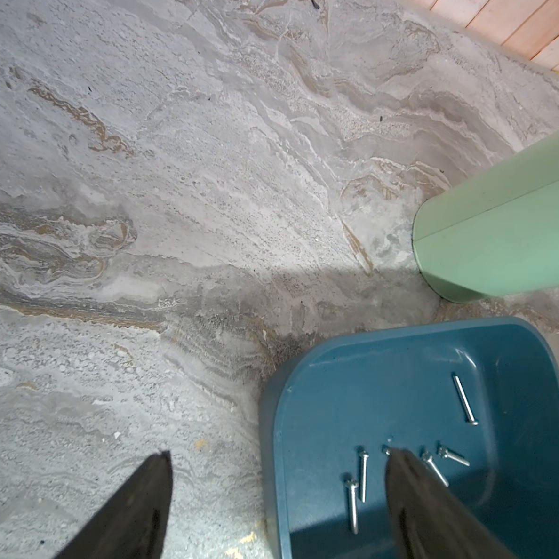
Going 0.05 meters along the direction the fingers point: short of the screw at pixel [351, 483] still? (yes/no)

yes

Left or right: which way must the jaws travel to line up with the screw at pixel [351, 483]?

right

